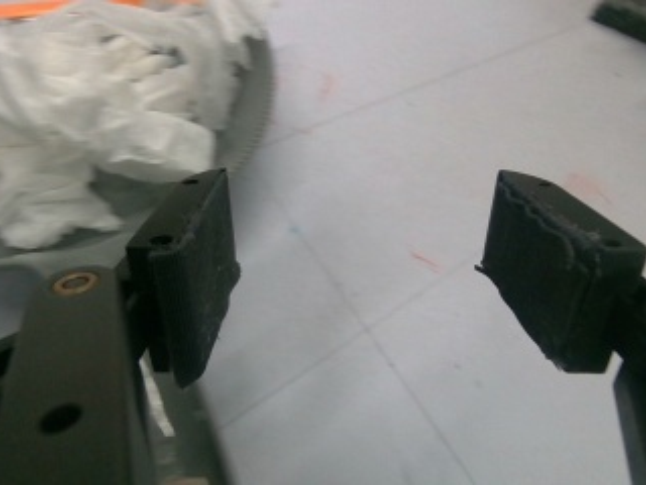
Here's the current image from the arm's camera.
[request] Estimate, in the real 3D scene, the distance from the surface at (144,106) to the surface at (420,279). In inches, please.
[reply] 4.9
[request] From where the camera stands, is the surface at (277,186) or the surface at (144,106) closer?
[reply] surface at (144,106)
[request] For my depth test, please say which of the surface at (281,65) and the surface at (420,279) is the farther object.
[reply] surface at (281,65)
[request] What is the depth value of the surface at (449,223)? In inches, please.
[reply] 7.7
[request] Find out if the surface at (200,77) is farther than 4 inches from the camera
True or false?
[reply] True
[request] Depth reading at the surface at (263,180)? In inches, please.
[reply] 7.5
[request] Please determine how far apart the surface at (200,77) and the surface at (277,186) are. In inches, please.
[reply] 2.0
